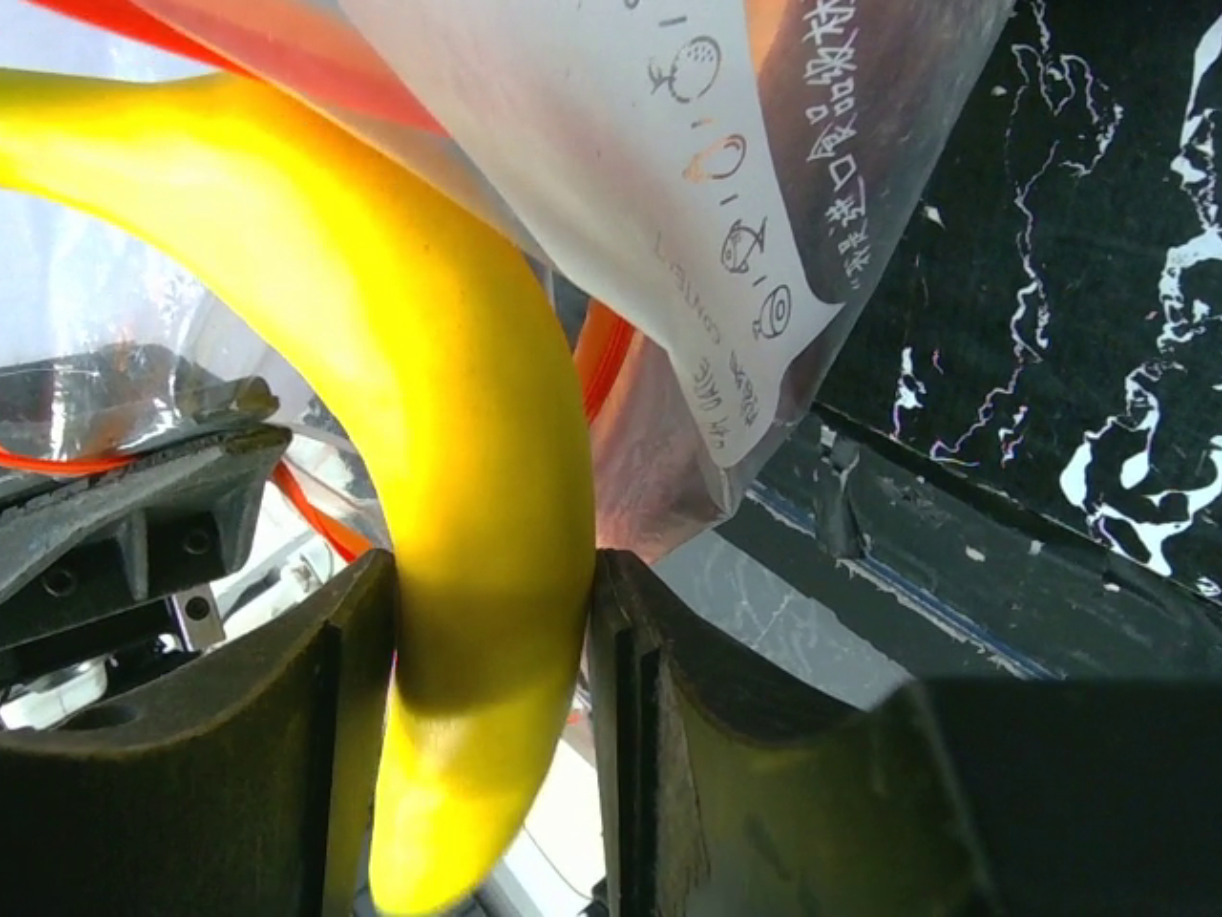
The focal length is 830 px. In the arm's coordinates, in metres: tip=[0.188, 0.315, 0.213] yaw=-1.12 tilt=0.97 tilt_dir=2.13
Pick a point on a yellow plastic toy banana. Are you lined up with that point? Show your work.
Yellow plastic toy banana: at (371, 277)
Where the gripper would land, going straight down: (1108, 183)
Offset right in the image ≈ -0.014 m
Offset up in the image ≈ 0.061 m, ignoring height (the point only appears below the landing spot because of the viewpoint)
Image right, in the arm's axes = (cos(yaw), sin(yaw)) = (cos(-1.12), sin(-1.12)) = (0.436, -0.900)
Image up, in the arm's axes = (-sin(yaw), cos(yaw)) = (0.900, 0.436)
Move = offset right × image right + offset up × image up = -0.014 × (0.436, -0.900) + 0.061 × (0.900, 0.436) = (0.049, 0.039) m
Target = tip + move = (0.188, 0.315) + (0.049, 0.039) = (0.237, 0.354) m
Length of the move = √(0.049² + 0.039²) = 0.063 m
Lined up (within 0.02 m)? 0.063 ≥ 0.02, so no
